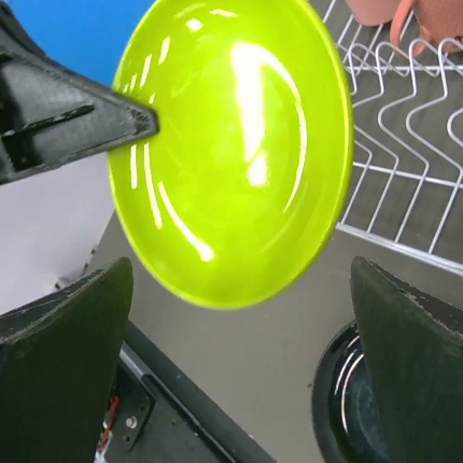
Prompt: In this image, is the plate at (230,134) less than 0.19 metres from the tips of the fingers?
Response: Yes.

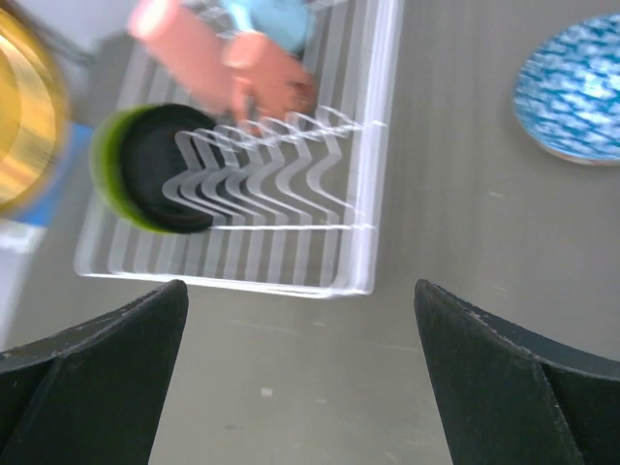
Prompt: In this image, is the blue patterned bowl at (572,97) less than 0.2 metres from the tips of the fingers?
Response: No.

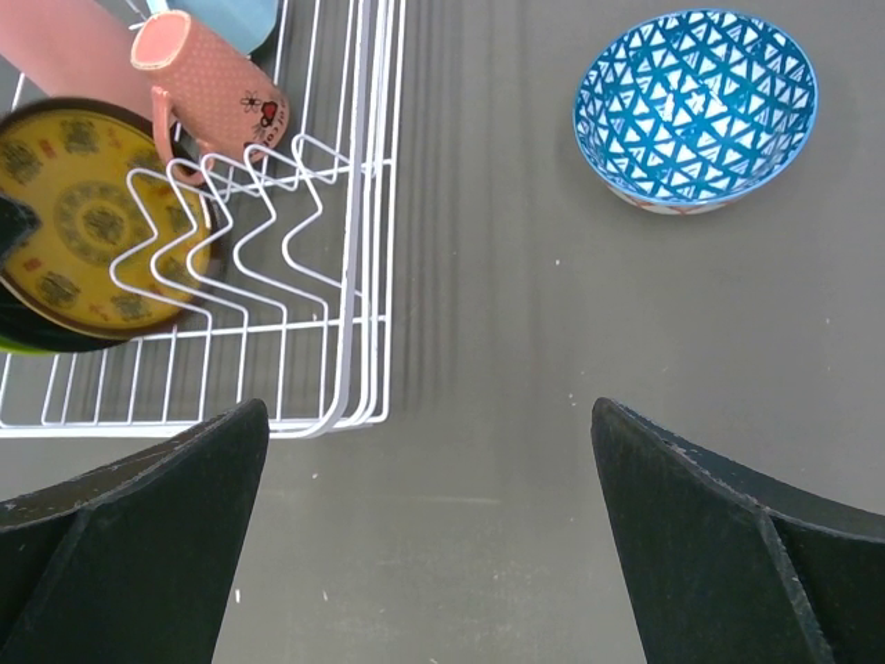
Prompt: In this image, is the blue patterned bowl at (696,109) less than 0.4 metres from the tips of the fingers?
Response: Yes.

